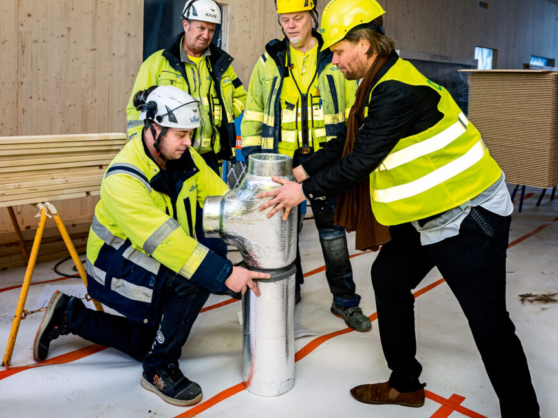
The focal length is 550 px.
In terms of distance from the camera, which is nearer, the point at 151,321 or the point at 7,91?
the point at 151,321

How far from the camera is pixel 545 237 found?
5.37m

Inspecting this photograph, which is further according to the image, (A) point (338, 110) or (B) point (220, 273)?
(A) point (338, 110)

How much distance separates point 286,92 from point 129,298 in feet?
5.08

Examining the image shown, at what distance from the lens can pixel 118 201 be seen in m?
2.30

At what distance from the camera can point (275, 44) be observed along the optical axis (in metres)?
3.29

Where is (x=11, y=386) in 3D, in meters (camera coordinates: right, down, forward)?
(-1.22, 0.81, 2.54)

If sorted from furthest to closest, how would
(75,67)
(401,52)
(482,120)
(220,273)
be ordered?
(401,52) > (75,67) > (482,120) > (220,273)

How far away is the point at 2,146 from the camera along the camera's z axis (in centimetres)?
295

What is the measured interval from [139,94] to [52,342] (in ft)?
4.62

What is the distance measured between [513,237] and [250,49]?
11.4 ft

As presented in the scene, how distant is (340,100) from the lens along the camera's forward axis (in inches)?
127

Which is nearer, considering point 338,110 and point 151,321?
point 151,321

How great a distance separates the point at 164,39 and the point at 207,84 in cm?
219

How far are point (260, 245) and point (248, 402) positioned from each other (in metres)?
0.72

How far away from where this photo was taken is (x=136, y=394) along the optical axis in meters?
2.52

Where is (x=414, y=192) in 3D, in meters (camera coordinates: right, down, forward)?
(0.52, -0.06, 2.11)

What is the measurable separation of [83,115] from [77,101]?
0.13 meters

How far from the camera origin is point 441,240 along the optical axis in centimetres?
212

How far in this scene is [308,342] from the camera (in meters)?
3.07

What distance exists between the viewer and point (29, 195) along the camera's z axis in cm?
290

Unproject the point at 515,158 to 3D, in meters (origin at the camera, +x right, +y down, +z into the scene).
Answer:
(1.65, -0.35, 3.83)

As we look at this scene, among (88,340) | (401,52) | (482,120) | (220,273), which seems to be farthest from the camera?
(401,52)
